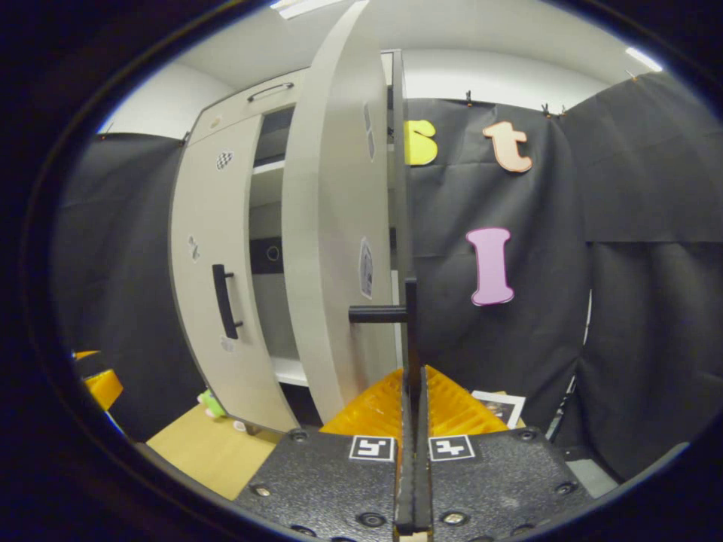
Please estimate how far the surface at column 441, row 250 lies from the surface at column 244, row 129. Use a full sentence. Measured in 3D, the distance from the surface at column 441, row 250 to the surface at column 244, row 129 is 742 mm.
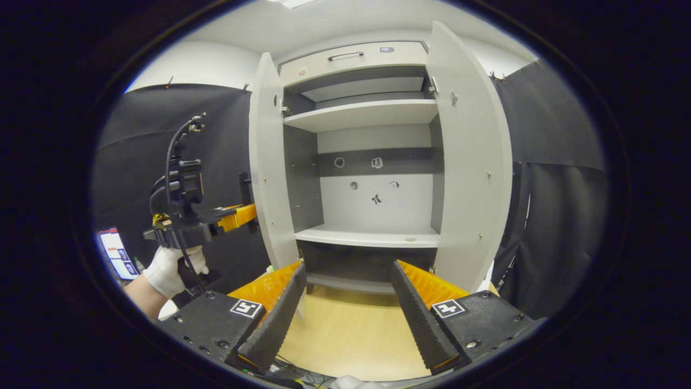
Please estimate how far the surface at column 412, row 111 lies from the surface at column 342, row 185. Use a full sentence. Measured in 3D, the distance from the surface at column 412, row 111 to the surface at column 342, row 185 is 487 mm.
